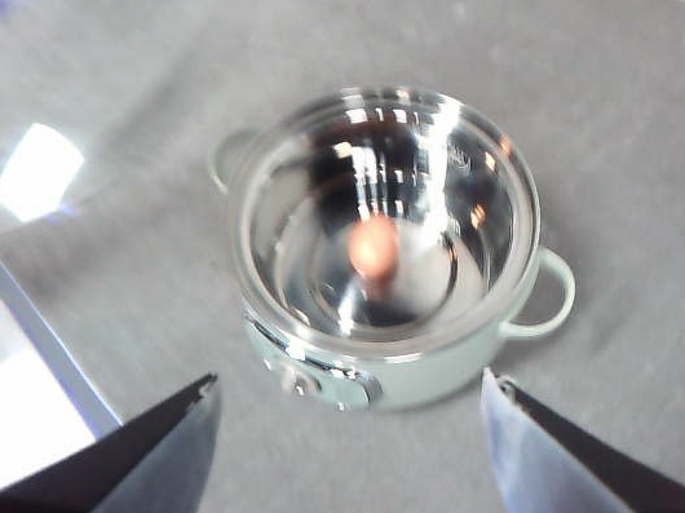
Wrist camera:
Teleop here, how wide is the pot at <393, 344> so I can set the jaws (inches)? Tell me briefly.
The breadth of the pot at <393, 344> is about 9.0 inches.
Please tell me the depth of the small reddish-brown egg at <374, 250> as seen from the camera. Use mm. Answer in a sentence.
The depth of the small reddish-brown egg at <374, 250> is 475 millimetres.
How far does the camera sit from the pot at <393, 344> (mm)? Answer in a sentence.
In this image, the depth of the pot at <393, 344> is roughly 392 millimetres.
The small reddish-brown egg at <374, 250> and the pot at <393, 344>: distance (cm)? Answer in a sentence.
A string stretched from the small reddish-brown egg at <374, 250> to the pot at <393, 344> would measure 10.8 centimetres.
